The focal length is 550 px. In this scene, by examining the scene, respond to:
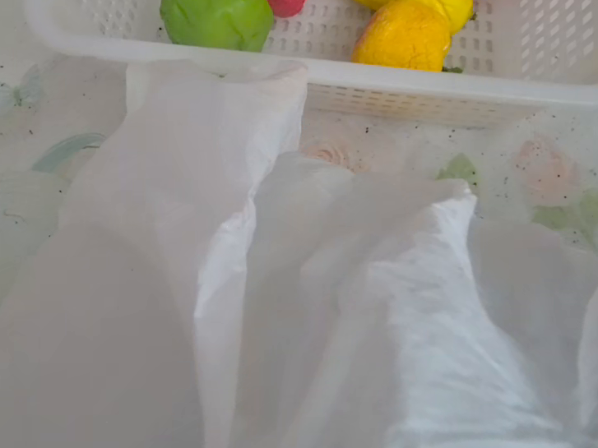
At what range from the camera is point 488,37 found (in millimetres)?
424

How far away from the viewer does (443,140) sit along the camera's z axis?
405 mm

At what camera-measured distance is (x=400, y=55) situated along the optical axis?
1.152 feet

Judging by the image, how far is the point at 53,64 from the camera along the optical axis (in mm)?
412

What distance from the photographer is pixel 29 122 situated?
398 millimetres

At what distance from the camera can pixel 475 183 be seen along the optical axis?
39.4cm

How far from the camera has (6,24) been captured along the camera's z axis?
421 millimetres

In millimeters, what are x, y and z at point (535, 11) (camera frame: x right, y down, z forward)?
(165, -142, 394)

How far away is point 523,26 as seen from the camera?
1.325 feet

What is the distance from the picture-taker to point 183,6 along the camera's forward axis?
35.1 cm
